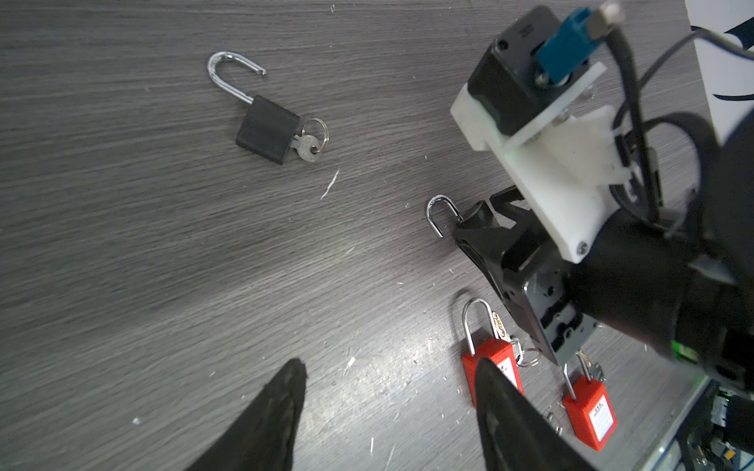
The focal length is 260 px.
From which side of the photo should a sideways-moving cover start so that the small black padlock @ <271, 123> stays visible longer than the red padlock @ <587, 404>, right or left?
right
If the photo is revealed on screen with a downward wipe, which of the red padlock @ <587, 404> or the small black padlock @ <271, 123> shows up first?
the small black padlock
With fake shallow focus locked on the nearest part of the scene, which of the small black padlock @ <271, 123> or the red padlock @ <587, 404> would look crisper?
the small black padlock
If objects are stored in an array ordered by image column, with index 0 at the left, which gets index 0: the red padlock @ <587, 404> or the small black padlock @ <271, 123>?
the small black padlock
